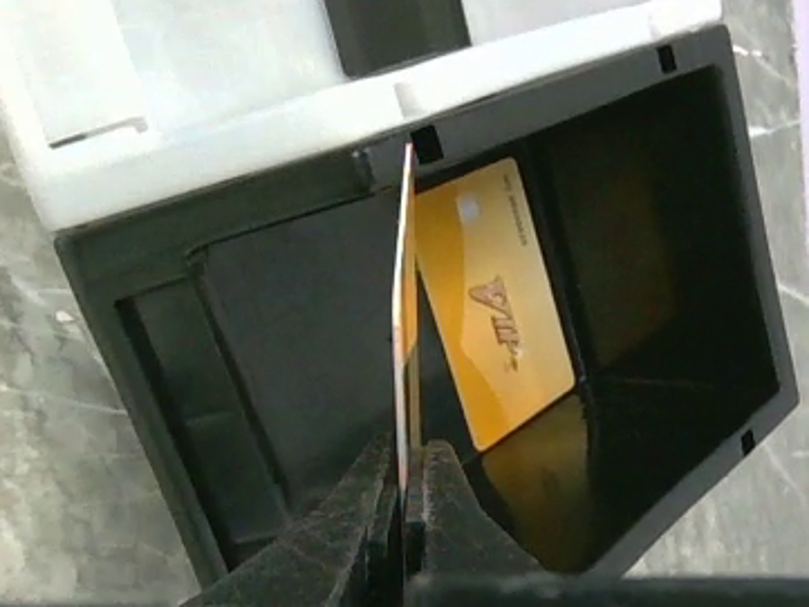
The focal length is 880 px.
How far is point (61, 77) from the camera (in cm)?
16.6
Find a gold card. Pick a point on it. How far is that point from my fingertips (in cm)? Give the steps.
Where the fingertips would meet: at (426, 449), depth ≈ 14.9 cm
Gold card: at (480, 254), depth ≈ 28.8 cm
Ahead = object depth - fingertip depth = 28.8 - 14.9 = 13.9 cm
Right of the fingertips ≈ 1.5 cm
Down from the fingertips ≈ -4.8 cm
Straight-line distance = √(ahead² + right² + down²) = √(13.9² + 1.5² + (-4.8)²) = 14.8 cm
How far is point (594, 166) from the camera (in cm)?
28.7
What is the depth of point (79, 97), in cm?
16.7
